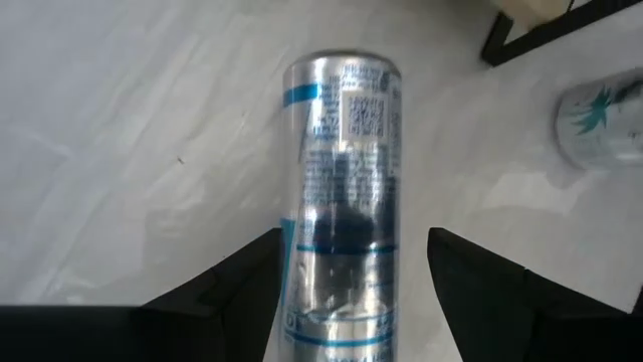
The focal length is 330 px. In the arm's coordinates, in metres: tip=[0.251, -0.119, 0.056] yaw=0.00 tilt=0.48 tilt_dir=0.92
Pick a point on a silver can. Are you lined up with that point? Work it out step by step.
Silver can: at (342, 191)
Going straight down, the gripper lands at: (348, 239)
Error right in the image ≈ -0.002 m
Error up in the image ≈ 0.017 m
Image right, in the arm's axes = (cos(yaw), sin(yaw)) = (cos(0.00), sin(0.00)) = (1.000, 0.000)
Image up, in the arm's axes = (-sin(yaw), cos(yaw)) = (0.000, 1.000)
Move = error right · image right + error up · image up = -0.002 · (1.000, 0.000) + 0.017 · (0.000, 1.000) = (-0.002, 0.017) m
Goal = tip + move = (0.251, -0.119) + (-0.002, 0.017) = (0.249, -0.102) m
Distance to move = √((-0.002)² + 0.017²) = 0.017 m
Lined up (within 0.02 m)? 0.017 < 0.02, so yes
